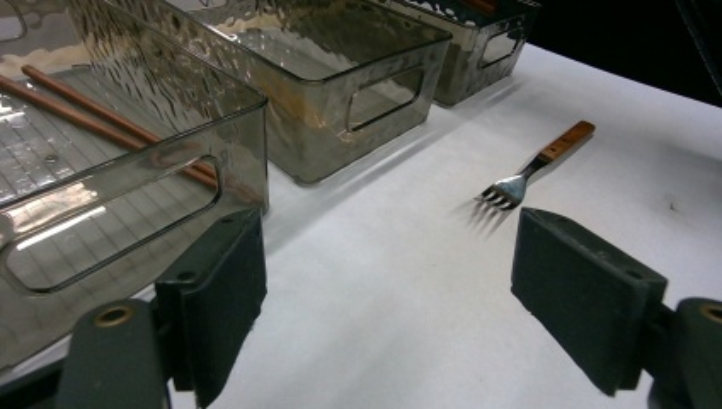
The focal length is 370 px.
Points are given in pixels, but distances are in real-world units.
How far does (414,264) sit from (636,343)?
5.88 inches

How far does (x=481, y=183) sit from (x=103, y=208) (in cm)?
25.0

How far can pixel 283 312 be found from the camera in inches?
7.19

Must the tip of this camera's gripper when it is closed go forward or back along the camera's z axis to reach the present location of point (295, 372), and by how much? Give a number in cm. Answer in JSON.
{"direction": "forward", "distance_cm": 4.9}

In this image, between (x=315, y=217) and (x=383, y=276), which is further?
(x=315, y=217)

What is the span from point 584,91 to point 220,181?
0.434m

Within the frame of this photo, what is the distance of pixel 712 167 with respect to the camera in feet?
1.111

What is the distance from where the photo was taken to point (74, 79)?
0.312 meters

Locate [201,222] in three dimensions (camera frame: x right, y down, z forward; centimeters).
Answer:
(-8.0, 0.9, 18.5)

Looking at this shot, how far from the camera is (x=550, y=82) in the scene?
43.8cm

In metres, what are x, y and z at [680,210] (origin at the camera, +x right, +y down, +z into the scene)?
(0.248, 0.004, 0.285)

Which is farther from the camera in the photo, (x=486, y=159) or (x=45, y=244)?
(x=486, y=159)

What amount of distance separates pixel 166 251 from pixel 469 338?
6.10 inches

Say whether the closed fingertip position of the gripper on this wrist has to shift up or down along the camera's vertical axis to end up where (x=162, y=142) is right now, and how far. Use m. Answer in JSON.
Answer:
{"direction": "up", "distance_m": 0.032}

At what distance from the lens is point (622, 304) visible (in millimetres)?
66

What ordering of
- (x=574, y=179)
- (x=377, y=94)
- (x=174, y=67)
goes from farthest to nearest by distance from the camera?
1. (x=377, y=94)
2. (x=574, y=179)
3. (x=174, y=67)

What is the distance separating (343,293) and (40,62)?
0.329m

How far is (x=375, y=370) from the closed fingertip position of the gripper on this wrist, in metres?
0.086

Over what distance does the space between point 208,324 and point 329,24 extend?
36.4cm

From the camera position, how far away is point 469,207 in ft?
0.847

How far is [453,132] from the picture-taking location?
330mm

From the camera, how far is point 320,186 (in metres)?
0.255

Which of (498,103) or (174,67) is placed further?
(498,103)

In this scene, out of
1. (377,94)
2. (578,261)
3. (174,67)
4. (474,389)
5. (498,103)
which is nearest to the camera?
(578,261)

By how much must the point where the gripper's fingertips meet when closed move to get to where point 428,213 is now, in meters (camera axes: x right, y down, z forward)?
(0.036, -0.001, 0.135)

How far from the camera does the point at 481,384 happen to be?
6.62 inches

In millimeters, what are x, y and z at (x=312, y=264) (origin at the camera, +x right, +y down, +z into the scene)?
(-27, 33, 206)
